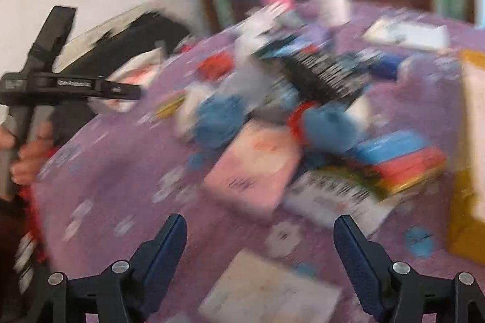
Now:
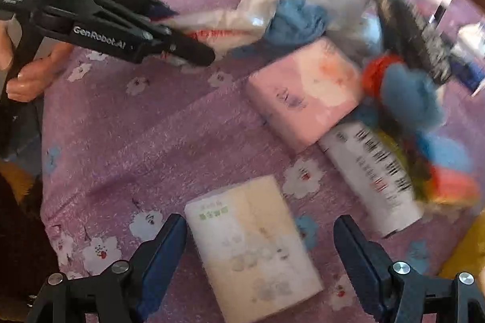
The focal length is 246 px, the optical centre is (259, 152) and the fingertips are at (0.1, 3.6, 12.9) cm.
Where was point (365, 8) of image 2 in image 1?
[271, 75]
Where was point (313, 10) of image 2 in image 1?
[227, 105]
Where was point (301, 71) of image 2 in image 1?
[241, 158]
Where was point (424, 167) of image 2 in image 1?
[373, 172]
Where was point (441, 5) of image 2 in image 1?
[331, 29]
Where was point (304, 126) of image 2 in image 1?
[263, 198]
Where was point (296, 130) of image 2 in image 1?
[258, 205]
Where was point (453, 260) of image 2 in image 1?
[453, 218]
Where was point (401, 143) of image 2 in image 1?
[349, 165]
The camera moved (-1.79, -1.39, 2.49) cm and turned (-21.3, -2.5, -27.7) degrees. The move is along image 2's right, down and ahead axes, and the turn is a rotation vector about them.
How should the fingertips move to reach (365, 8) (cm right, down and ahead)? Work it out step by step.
Match in image 1: (271, 75)
Lens distortion: too large to triangulate
Depth by eye ≈ 17.0 cm
Right of the camera ≈ 9.2 cm
Down from the camera ≈ -12.4 cm
Offset = (right, down, depth) - fingertips = (9.2, -12.4, 17.0) - (0.1, 3.6, 12.9) = (9.1, -16.0, 4.1) cm
If I closed now, would that point be between the fingertips? no
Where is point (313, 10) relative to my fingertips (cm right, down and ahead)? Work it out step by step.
Match in image 1: (227, 105)
Lens distortion: too large to triangulate
Depth by eye ≈ 17.0 cm
Right of the camera ≈ 4.4 cm
Down from the camera ≈ -11.3 cm
Offset = (right, down, depth) - fingertips = (4.4, -11.3, 17.0) - (0.1, 3.6, 12.9) = (4.3, -14.9, 4.1) cm
If I closed now, would that point be between the fingertips? no
